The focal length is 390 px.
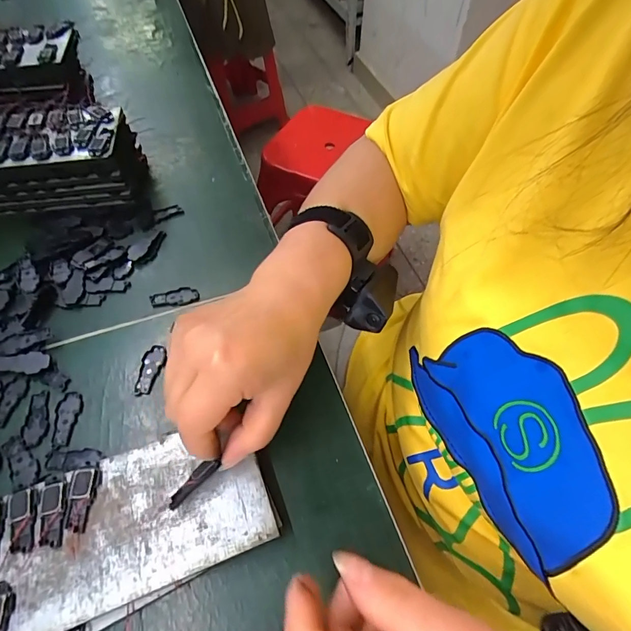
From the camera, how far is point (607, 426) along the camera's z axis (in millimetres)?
193

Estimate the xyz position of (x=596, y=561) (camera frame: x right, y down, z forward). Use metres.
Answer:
(0.129, 0.113, 0.181)

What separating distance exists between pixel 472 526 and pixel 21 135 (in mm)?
490

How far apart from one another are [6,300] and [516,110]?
0.388 m

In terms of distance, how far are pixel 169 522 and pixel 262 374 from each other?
106 millimetres

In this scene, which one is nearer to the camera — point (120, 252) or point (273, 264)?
point (273, 264)

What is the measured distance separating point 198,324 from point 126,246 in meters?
0.195

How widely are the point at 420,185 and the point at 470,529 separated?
0.829 ft

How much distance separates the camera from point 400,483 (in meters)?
0.337

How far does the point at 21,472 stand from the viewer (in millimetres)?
258

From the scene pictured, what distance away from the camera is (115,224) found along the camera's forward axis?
380mm

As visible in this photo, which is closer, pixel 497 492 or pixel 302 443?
pixel 497 492

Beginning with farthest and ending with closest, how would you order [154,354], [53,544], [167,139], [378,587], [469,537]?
[167,139] → [154,354] → [469,537] → [53,544] → [378,587]

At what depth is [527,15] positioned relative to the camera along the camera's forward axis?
227 mm

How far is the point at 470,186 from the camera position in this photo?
25.8cm

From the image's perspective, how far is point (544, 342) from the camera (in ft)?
0.719

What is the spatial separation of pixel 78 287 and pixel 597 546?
1.263 feet

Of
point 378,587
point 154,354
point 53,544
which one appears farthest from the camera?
point 154,354

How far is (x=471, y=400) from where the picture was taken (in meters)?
0.244

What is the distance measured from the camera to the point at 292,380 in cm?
22.5

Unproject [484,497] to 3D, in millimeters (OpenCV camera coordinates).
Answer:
(104, 112, 243)

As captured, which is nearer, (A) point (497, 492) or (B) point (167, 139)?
(A) point (497, 492)

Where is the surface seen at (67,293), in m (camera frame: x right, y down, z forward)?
(-0.207, -0.018, 0.329)
